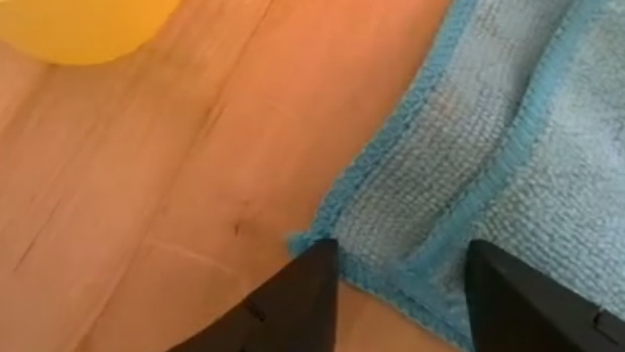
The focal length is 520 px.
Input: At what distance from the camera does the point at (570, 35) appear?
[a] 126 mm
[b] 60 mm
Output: a
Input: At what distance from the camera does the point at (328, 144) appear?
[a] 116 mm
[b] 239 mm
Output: a
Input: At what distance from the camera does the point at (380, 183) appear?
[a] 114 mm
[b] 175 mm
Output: a
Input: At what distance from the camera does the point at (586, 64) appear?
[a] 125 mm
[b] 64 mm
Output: a
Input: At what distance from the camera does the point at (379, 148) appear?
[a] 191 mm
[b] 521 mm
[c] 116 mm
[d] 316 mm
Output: c
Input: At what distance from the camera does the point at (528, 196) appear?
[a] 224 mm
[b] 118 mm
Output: b
